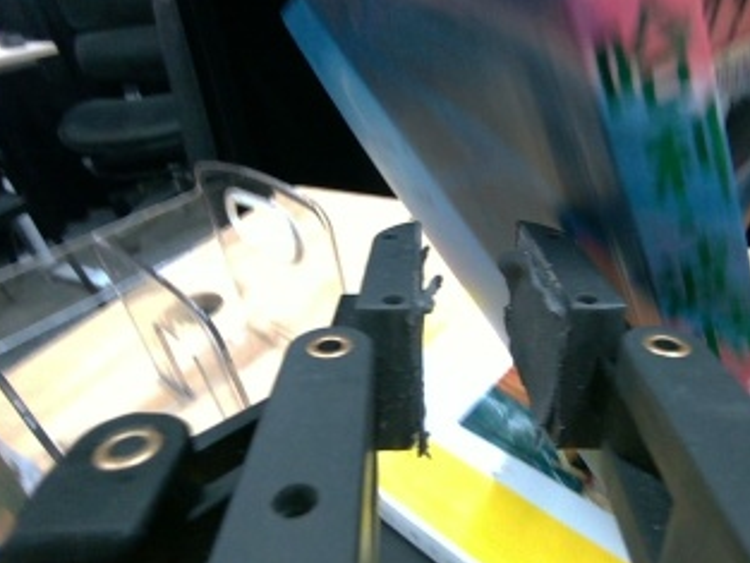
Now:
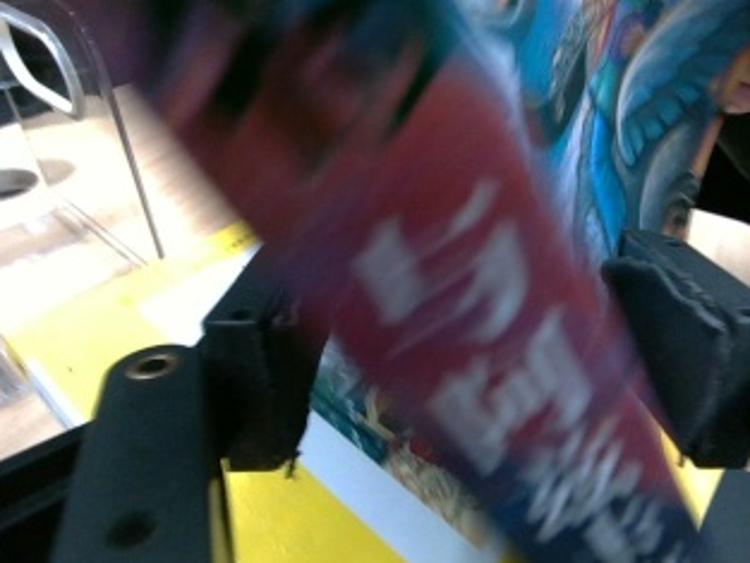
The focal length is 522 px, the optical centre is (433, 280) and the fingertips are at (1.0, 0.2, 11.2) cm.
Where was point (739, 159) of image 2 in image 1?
out of view
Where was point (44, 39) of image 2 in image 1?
[270, 211]
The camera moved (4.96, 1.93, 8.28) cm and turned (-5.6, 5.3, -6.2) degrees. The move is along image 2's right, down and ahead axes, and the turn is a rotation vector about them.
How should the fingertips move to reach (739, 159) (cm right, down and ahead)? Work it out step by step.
Match in image 1: out of view, so can't triangulate
Depth by eye: about 21.5 cm
Right of the camera: about 12.7 cm
Down from the camera: about -5.1 cm
Offset = (right, down, depth) - fingertips = (12.7, -5.1, 21.5) - (1.0, 0.2, 11.2) = (11.7, -5.3, 10.3) cm
Would the fingertips close on that exact spot? no
